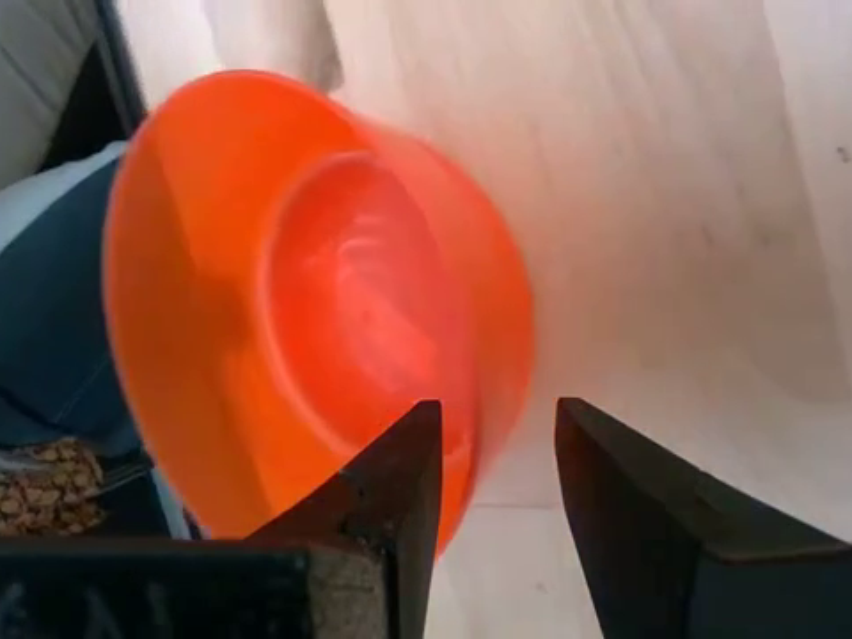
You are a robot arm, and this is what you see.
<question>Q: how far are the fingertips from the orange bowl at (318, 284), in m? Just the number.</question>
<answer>0.080</answer>
